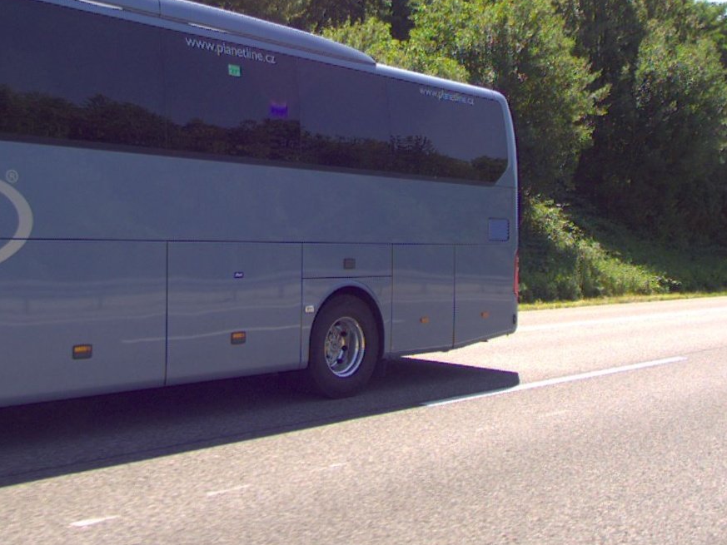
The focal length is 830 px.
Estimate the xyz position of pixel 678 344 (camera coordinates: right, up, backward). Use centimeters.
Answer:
(484, -108, -1371)

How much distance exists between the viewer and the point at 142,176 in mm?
6567

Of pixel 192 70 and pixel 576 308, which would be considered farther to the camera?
pixel 576 308

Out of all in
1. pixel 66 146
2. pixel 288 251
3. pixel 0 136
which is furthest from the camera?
pixel 288 251

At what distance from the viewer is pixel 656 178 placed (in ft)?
137

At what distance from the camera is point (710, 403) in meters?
8.57

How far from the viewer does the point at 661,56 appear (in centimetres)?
3783

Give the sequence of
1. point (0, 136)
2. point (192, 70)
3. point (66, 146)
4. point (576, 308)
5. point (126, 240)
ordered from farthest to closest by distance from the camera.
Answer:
point (576, 308), point (192, 70), point (126, 240), point (66, 146), point (0, 136)

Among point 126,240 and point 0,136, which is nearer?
point 0,136

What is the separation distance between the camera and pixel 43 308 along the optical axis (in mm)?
5924

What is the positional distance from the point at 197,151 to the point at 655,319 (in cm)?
1391

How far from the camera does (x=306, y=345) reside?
7984mm

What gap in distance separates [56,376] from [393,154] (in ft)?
15.5

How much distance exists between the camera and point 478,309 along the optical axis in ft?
33.2

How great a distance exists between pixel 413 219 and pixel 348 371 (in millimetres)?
1827

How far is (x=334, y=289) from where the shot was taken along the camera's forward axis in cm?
824

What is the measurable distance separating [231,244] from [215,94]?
4.15 ft

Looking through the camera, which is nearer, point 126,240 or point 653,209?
point 126,240

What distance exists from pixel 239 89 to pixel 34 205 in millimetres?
2290

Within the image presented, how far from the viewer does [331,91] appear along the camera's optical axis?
8.20 metres

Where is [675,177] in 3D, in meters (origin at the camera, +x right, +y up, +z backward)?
(13.91, 4.16, -39.52)

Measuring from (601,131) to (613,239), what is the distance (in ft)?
19.7

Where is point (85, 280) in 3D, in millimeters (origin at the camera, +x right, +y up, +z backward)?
(-2153, -62, -6184)
